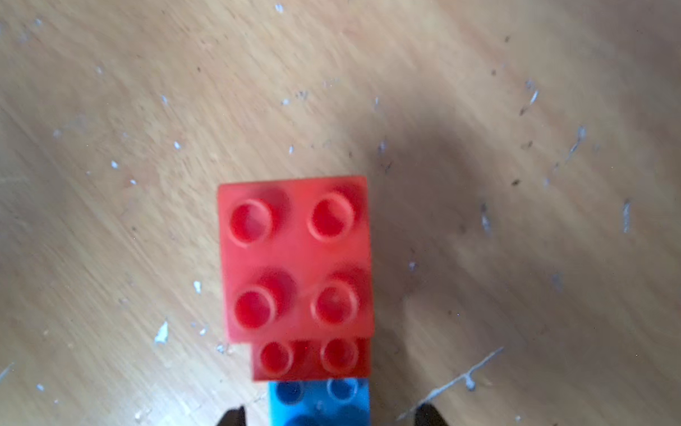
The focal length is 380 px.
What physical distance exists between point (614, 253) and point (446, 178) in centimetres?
6.5

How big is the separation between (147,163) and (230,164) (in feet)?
0.109

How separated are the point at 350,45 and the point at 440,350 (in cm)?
11.3

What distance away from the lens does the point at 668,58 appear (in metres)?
0.149

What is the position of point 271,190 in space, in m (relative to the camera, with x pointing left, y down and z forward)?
(0.015, -0.005, 0.080)

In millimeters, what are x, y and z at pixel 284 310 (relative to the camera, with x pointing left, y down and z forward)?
(12, 19, 81)

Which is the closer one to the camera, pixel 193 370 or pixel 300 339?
pixel 300 339

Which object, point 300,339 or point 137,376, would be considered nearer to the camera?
point 300,339

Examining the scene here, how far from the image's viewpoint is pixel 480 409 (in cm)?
13.9

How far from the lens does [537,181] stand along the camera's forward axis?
145 mm

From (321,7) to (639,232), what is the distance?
0.467ft

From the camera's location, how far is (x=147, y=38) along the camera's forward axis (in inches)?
5.78

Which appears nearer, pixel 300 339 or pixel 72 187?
pixel 300 339

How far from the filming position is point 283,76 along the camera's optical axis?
5.77 inches

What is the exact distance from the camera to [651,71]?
149mm

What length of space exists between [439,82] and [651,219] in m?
0.090

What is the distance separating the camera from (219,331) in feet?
0.458

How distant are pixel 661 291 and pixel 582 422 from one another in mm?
53

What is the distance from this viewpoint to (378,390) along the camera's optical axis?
0.139 meters

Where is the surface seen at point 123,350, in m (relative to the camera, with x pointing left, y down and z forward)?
(0.083, 0.049, 0.138)

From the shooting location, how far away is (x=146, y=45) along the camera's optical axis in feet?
0.481
